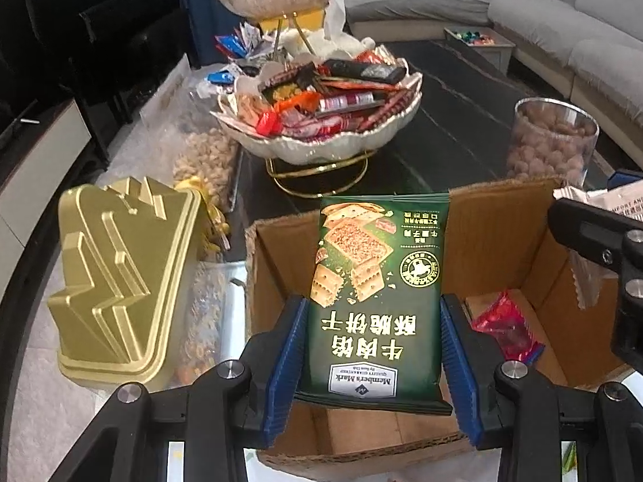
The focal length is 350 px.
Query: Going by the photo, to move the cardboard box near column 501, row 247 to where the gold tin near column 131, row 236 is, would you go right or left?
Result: Left.
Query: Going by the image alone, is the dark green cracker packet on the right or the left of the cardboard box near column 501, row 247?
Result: Left.
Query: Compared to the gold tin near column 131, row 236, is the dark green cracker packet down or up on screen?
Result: Down.
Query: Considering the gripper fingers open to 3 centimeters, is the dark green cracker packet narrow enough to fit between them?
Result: No.
